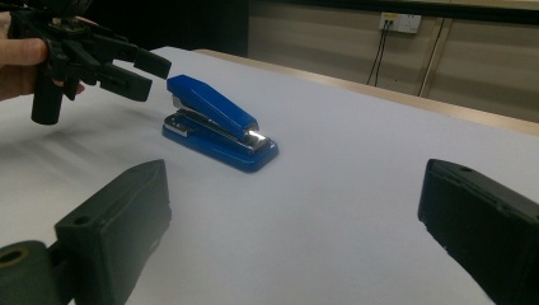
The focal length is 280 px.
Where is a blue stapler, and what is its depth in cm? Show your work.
Location: (210, 125)
Opposite edges: (206, 153), (229, 101)
Size in pixels = sqrt((229 - 206)^2 + (153 - 101)^2) = 57 px
Real size ≈ 5.6 cm
Depth = focal length * real size / size in pixels = 280 * 5.6 / 57 = 27.5 cm
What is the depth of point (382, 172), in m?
0.26
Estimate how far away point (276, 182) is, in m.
0.24
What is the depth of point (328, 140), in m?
0.30
